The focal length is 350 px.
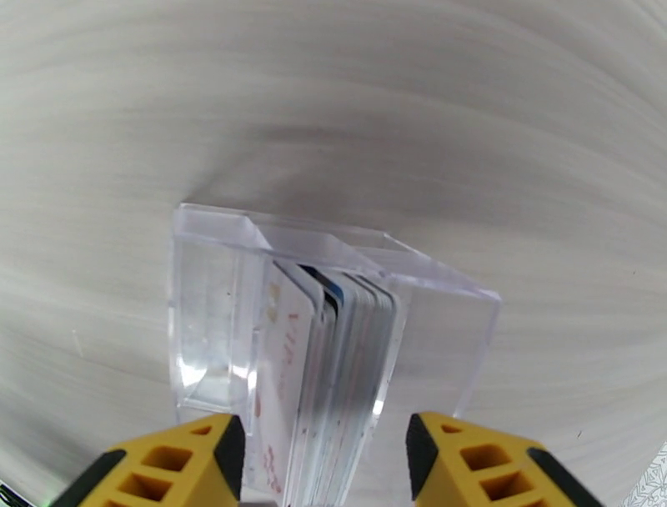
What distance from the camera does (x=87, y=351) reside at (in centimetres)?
15.8

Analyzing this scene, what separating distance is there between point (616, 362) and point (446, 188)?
183 mm

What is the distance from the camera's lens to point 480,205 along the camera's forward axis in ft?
0.476

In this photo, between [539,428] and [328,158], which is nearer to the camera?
[328,158]

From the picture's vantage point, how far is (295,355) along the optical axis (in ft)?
0.302

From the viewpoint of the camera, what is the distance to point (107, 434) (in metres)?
0.175

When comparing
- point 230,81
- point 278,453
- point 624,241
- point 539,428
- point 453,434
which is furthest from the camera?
point 539,428

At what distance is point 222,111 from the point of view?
5.22 inches

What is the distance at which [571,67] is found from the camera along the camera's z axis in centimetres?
12.8

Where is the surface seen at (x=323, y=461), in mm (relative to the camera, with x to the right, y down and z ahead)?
(-3, 62, 94)

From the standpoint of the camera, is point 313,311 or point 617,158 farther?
point 617,158

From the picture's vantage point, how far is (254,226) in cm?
14.4

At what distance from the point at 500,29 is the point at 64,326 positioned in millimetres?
282

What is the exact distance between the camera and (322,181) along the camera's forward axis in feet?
0.463

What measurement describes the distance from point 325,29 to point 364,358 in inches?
5.06

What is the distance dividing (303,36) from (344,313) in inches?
4.56

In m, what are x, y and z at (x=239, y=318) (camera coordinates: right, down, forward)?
(-0.042, 0.027, 0.154)

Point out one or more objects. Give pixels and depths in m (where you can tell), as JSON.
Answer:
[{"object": "credit cards", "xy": [292, 351], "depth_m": 0.094}, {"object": "wooden table", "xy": [333, 101], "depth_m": 0.133}, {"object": "clear box", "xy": [209, 275]}]
